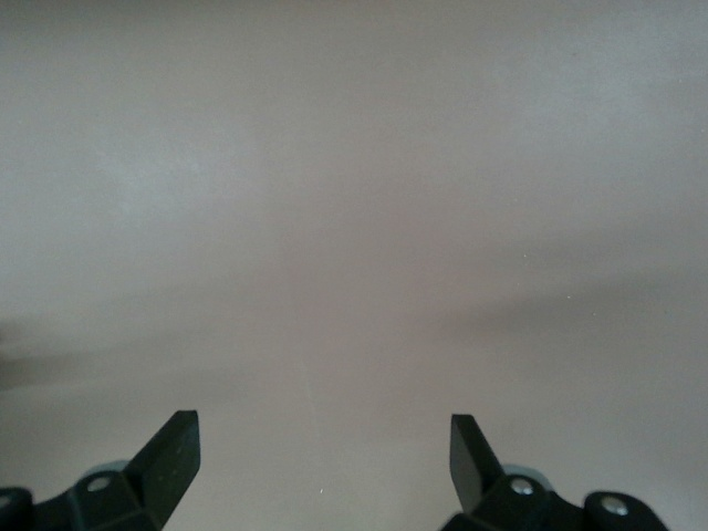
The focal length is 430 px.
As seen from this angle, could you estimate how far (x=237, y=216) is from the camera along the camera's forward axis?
1.752 ft

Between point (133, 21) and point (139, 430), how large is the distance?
524mm

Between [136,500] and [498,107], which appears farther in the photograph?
[498,107]

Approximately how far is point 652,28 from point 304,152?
0.423 metres

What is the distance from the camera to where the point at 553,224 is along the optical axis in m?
0.527

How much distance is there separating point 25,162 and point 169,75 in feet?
0.700

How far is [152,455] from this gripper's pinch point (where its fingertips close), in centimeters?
6.5

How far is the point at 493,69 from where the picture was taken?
49.6cm

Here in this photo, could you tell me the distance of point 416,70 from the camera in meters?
0.498

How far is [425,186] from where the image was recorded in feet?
1.714

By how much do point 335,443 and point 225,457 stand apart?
0.514 ft

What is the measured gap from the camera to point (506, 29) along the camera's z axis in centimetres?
48.8

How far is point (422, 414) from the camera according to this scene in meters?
0.575

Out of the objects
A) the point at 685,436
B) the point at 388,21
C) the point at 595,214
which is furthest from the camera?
the point at 685,436

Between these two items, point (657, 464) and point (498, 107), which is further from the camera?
point (657, 464)

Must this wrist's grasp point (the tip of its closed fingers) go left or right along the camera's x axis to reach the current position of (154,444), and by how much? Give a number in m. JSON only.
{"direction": "left", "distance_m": 0.049}

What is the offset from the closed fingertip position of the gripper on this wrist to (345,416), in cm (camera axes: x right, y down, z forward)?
(-0.4, 14.2, 41.5)

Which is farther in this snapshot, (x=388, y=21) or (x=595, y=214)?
(x=595, y=214)

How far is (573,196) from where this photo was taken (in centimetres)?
52.0

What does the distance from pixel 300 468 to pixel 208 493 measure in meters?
0.139

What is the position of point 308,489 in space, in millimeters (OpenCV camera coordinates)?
(-69, 313, 599)

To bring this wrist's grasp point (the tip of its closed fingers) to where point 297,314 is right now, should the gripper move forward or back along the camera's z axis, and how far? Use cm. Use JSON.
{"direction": "forward", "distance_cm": 39.1}

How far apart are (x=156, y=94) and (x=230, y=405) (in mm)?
407

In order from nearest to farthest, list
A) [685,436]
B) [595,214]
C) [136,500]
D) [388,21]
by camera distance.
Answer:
1. [136,500]
2. [388,21]
3. [595,214]
4. [685,436]

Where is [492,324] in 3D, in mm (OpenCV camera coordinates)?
(175, 74, 551)

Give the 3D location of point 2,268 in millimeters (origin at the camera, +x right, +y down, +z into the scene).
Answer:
(-461, 1, 552)

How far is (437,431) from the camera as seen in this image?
579mm
